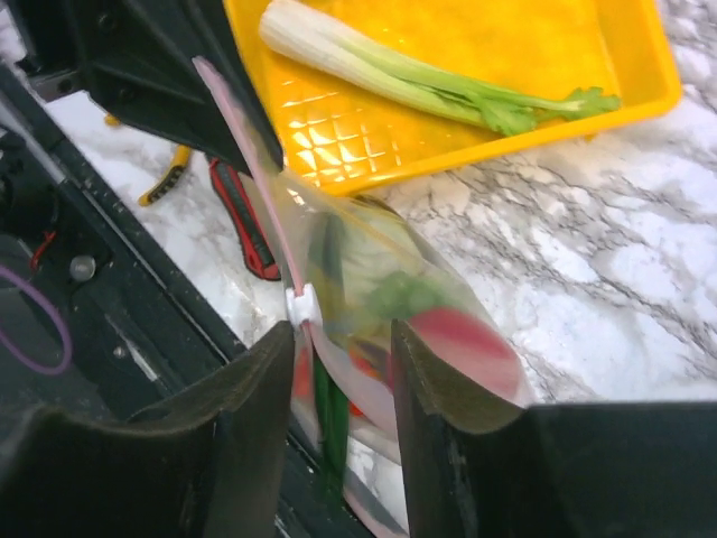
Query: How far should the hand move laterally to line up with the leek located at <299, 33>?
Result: Roughly 51 mm left.
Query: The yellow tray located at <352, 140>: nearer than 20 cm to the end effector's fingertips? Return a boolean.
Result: False
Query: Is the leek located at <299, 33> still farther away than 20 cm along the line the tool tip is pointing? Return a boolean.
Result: True
